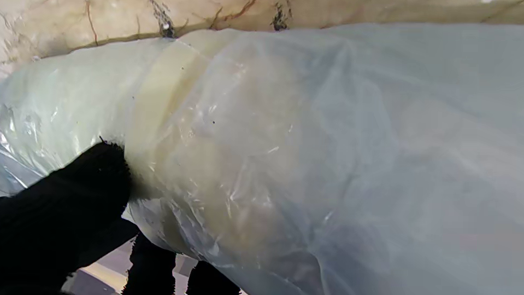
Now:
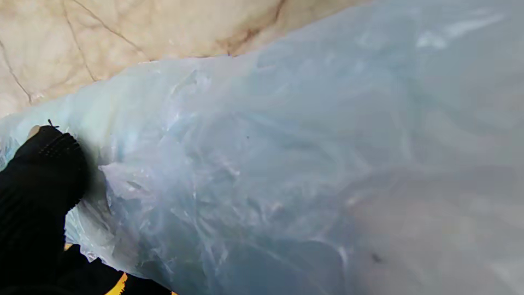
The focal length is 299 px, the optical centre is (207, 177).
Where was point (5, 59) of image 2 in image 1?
out of view
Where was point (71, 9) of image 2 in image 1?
out of view
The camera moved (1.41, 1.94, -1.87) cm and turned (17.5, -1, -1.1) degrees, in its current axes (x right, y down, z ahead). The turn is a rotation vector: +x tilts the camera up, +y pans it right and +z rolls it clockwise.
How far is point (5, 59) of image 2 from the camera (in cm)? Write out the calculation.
In image 1: out of view, so can't triangulate
Estimated depth ≈ 18.7 cm
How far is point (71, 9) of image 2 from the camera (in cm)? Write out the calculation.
In image 1: out of view, so can't triangulate
Estimated depth ≈ 13.9 cm
